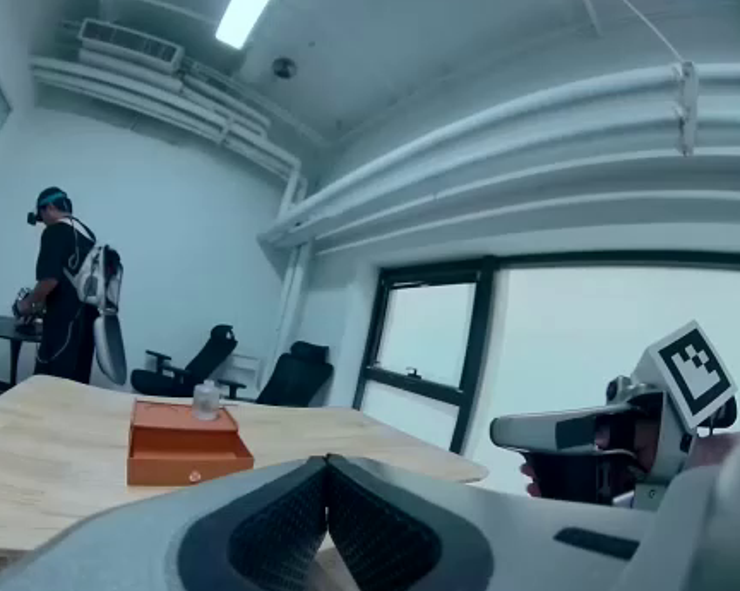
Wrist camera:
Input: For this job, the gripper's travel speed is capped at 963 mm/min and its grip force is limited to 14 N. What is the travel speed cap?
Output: The travel speed is capped at 963 mm/min.
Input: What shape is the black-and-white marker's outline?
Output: Square
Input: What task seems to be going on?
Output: Someone seems to be using hand-held grippers to handle items on a table.
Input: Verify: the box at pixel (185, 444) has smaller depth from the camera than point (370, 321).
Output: Yep
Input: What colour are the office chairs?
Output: The office chairs are black.
